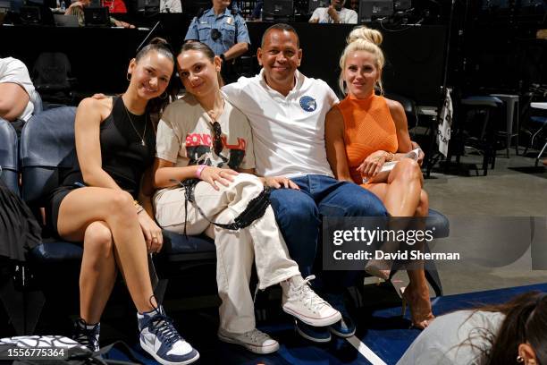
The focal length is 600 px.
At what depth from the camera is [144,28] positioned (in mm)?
7191

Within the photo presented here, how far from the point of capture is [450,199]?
208 inches

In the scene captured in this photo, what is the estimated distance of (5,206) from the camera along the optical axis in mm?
2242

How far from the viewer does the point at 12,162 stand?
8.42 ft

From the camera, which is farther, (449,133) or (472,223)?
(449,133)

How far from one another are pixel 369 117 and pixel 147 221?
117cm

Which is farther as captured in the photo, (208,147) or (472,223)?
(472,223)

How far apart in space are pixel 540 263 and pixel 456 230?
0.88 metres

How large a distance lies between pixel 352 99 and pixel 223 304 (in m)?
1.16

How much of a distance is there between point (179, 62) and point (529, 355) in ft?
6.32

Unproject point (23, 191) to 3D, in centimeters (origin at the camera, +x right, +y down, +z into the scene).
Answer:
(-107, 4, 257)

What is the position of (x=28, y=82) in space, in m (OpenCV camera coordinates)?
(-1.28, -0.52, 3.11)

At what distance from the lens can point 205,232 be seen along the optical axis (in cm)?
244

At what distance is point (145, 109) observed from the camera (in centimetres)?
259

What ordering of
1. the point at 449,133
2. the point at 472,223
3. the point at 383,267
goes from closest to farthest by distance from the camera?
the point at 383,267 → the point at 472,223 → the point at 449,133

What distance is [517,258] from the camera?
11.0 feet

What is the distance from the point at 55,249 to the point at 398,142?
5.45 feet

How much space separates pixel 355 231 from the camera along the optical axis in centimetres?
248

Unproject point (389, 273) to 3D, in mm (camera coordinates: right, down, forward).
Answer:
(529, 414, 2730)

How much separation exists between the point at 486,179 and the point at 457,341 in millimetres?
5236

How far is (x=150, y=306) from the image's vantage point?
2.26 metres

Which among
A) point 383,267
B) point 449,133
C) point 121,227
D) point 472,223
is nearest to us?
point 121,227

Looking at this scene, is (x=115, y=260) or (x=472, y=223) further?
(x=472, y=223)
